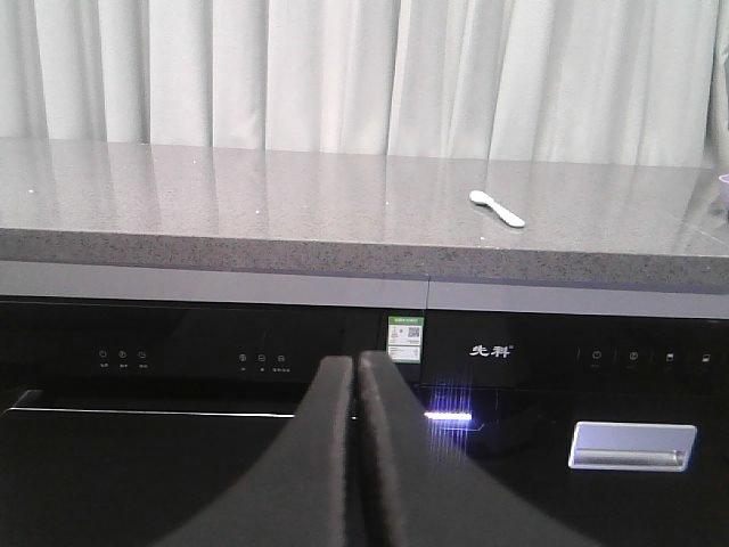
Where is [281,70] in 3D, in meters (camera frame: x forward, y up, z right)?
(1.211, 0.385, -0.146)

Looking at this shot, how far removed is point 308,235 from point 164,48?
738 millimetres

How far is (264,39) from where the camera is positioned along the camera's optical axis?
1.200 meters

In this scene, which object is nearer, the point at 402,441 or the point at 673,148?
the point at 402,441

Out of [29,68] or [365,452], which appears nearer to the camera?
[365,452]

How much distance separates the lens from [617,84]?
48.30 inches

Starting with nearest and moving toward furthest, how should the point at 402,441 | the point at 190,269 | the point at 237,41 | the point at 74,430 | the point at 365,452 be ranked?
the point at 402,441 < the point at 365,452 < the point at 190,269 < the point at 74,430 < the point at 237,41

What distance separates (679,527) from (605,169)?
2.269ft

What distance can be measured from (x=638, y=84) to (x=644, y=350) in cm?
74.3

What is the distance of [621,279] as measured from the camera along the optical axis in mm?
678

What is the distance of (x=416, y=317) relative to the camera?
2.334 feet

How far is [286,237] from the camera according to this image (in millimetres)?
672

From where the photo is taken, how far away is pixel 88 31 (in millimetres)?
1242

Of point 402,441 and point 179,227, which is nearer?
point 402,441

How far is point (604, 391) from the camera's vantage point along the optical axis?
2.450 ft

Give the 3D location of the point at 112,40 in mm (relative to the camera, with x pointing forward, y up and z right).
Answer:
(1216, 448, -506)

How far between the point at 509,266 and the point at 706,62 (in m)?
0.875

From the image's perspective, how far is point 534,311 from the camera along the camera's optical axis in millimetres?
707

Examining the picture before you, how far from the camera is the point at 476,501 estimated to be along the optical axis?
68 mm

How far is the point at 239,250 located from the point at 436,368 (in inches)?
11.56

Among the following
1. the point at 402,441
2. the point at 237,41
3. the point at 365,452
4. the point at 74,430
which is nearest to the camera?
the point at 402,441

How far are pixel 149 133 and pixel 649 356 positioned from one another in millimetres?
1064

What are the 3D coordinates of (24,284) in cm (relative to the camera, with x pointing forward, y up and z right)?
(68.1, -4.0, -38.7)
